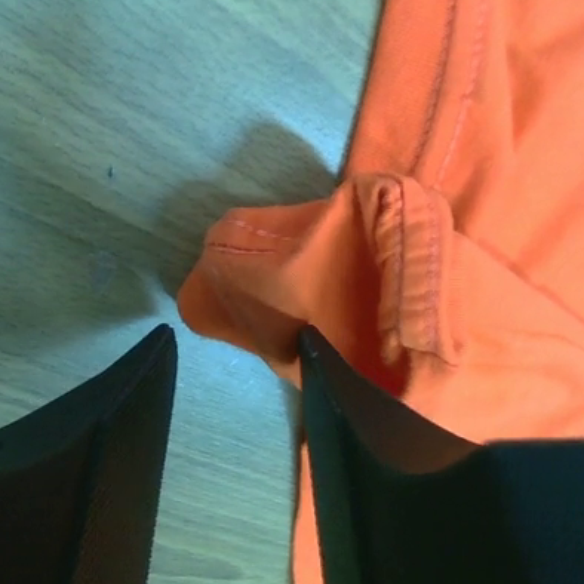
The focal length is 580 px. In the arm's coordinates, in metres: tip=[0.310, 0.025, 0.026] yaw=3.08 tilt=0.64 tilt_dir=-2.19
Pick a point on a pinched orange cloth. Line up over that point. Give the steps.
Pinched orange cloth: pixel (513, 260)
Going straight down, the gripper lands at: (233, 326)
Error right in the picture: about 0.103 m
Error up in the picture: about 0.001 m
Picture right, in the arm's axes = (cos(yaw), sin(yaw)) = (cos(3.08), sin(3.08)) = (-0.998, 0.062)
Picture up, in the arm's axes = (-sin(yaw), cos(yaw)) = (-0.062, -0.998)
Move = error right * picture right + error up * picture up = 0.103 * (-0.998, 0.062) + 0.001 * (-0.062, -0.998) = (-0.103, 0.005) m
Target = tip + move = (0.310, 0.025) + (-0.103, 0.005) = (0.207, 0.030) m
Length of the move = sqrt((-0.103)^2 + 0.005^2) = 0.103 m
Lined up before the move (within 0.02 m)? 0.103 >= 0.02, so no
